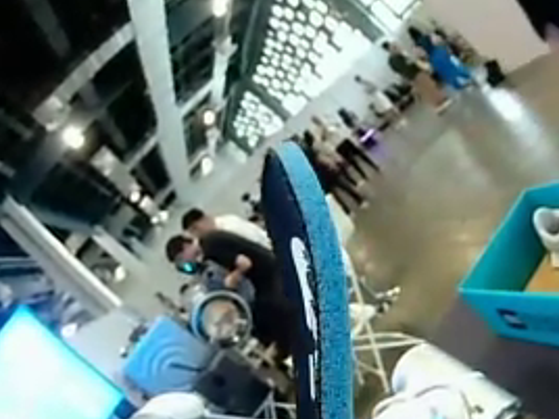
Which is at less depth: the surface at [328, 378] or the surface at [524, 136]?
the surface at [328, 378]

The surface at [155, 153] — depth?
7.87 m

Camera distance of the surface at [257, 380]?
2.65 m

Which has the larger distance to the camera, the surface at [178, 349] or the surface at [393, 144]?
the surface at [393, 144]

Depth of the surface at [459, 103] from the viewer?
6.48 m

